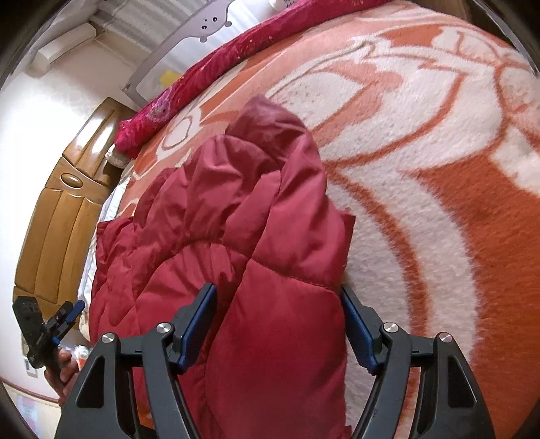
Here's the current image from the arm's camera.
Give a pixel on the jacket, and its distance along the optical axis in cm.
[270, 236], 10.9 centimeters

